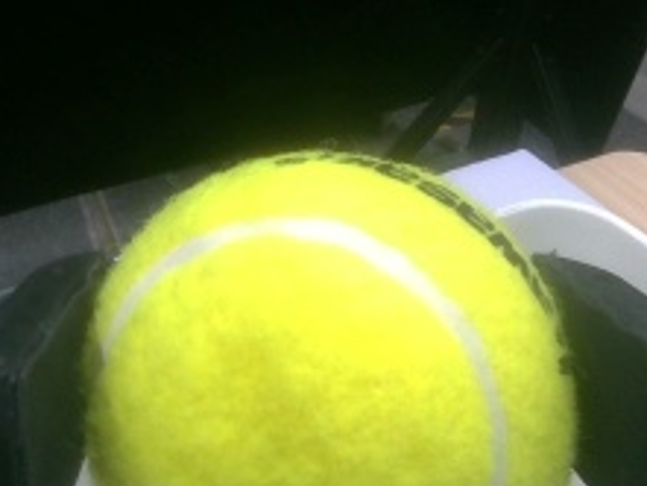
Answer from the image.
Q1. Which of these two is further from the camera: the tennis ball near <329, 384>, the spot at pixel <420, 103>?
A1. spot at pixel <420, 103>

Q2. How far away from the viewer does the spot at pixel <443, 130> sit in inches?
A2. 64.1

Q3. Which of the spot at pixel <305, 414> and the spot at pixel <162, 57> is at the greater distance from the camera?
A3. spot at pixel <162, 57>

Q4. Find the distance between the spot at pixel <352, 238> and the camera. Report lengths in inches.
A4. 2.9

